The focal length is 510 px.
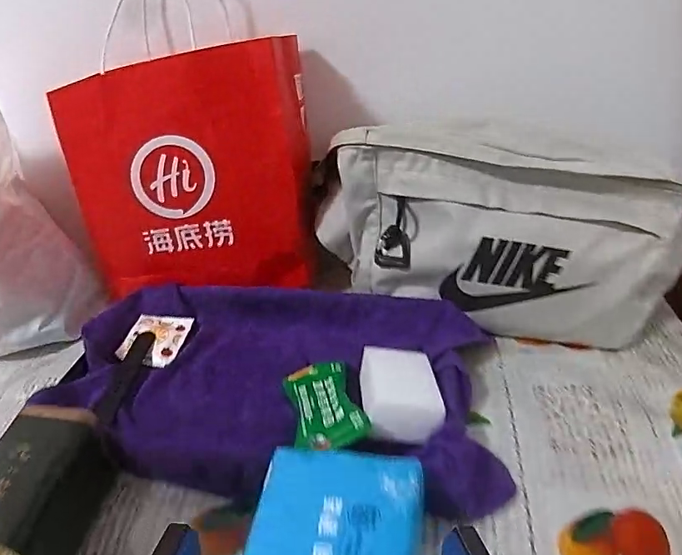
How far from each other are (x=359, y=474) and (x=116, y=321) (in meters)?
0.329

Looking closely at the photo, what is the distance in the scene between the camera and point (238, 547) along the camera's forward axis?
11.25 inches

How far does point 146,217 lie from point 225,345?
15.4 cm

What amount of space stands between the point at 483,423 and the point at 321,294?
19.6 centimetres

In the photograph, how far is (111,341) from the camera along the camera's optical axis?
1.516 feet

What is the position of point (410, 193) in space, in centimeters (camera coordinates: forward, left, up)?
(44.2, -6.0, 7.4)

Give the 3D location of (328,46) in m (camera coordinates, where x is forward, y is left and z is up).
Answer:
(0.524, 0.011, 0.257)

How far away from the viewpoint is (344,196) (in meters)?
0.478

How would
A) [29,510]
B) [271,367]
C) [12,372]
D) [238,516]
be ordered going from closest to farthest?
[29,510], [238,516], [271,367], [12,372]

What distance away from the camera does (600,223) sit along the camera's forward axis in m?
0.415

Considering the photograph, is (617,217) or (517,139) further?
(517,139)

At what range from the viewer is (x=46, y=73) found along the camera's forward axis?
524 mm

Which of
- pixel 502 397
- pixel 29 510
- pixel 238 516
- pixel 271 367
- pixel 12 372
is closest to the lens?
pixel 29 510

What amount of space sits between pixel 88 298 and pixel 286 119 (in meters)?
0.293

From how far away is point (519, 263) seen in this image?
426 millimetres

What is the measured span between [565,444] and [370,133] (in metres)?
0.299

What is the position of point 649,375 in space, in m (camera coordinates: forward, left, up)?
(0.409, -0.287, -0.074)

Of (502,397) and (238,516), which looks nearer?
(238,516)

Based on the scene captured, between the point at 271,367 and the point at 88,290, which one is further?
the point at 88,290

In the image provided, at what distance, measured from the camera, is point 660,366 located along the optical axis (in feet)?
1.377

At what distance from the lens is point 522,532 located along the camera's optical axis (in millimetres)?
279

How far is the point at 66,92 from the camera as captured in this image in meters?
0.426

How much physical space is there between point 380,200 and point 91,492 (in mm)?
341
